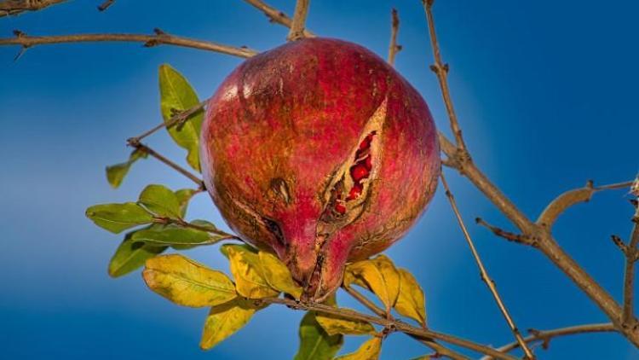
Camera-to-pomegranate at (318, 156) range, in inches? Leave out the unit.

13.8

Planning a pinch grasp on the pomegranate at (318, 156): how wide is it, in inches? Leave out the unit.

2.9

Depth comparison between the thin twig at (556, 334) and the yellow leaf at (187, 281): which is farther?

thin twig

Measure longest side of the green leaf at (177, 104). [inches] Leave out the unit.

1.8

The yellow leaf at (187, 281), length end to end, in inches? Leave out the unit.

1.3

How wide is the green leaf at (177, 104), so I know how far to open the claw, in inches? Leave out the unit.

0.6

